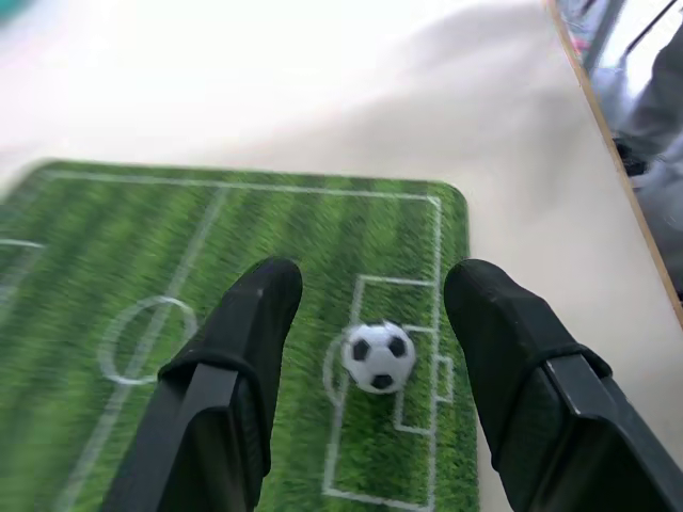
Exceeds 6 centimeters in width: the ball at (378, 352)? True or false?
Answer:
False
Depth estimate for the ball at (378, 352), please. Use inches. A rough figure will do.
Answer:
5 inches
